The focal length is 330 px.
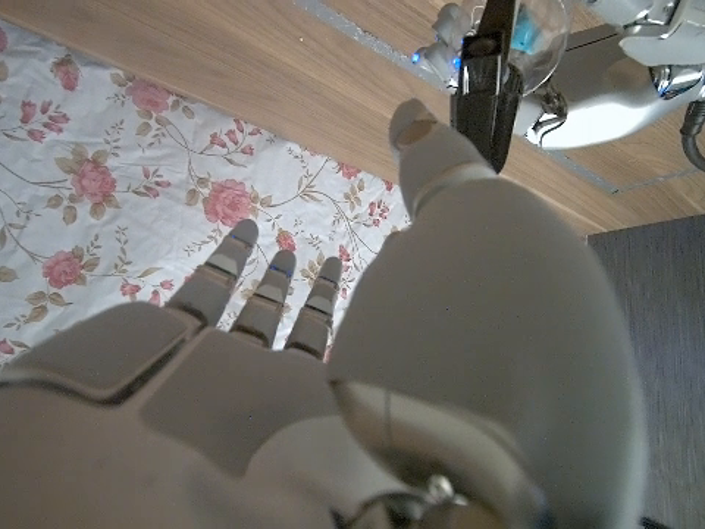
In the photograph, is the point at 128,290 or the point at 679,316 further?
the point at 679,316

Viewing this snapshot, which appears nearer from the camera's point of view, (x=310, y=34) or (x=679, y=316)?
(x=310, y=34)

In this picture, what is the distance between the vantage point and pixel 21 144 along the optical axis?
41.8 centimetres

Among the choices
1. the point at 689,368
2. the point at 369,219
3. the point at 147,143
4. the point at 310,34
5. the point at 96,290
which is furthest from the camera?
the point at 689,368

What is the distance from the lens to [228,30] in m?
0.402

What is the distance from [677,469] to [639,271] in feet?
2.801

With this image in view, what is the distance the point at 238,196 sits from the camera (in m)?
0.565

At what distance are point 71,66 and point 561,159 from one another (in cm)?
78.9

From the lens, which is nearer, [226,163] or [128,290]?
[128,290]

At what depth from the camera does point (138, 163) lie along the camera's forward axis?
49.3 cm

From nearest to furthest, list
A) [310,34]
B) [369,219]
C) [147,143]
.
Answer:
[310,34], [147,143], [369,219]

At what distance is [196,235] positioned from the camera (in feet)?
1.714

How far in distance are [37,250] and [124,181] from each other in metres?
0.143

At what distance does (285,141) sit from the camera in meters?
0.619

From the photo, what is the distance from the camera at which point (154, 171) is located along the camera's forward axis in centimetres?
50.3

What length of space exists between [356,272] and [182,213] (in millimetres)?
344

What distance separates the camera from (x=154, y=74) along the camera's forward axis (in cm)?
47.8

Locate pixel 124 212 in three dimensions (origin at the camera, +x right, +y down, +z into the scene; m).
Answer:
(-0.348, -0.073, 0.475)

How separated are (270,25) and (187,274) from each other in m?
0.347

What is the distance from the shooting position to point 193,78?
0.482 m

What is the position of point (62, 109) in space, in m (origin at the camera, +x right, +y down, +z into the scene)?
(-0.417, -0.206, 0.446)

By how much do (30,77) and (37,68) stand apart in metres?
0.016

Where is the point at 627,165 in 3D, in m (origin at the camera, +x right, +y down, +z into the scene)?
(0.466, -0.155, 0.597)
